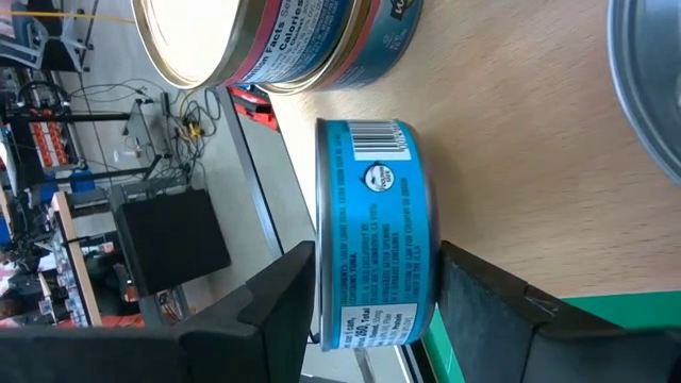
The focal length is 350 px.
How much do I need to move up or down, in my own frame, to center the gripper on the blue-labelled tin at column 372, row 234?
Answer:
up by 1.4 centimeters
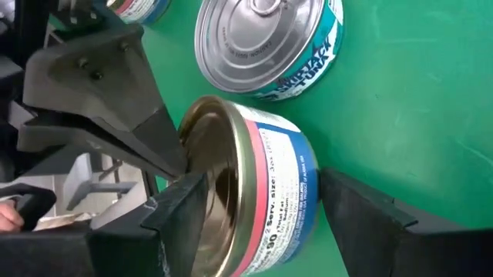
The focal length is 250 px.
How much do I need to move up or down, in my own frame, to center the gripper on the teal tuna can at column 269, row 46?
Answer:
up by 5.4 centimeters
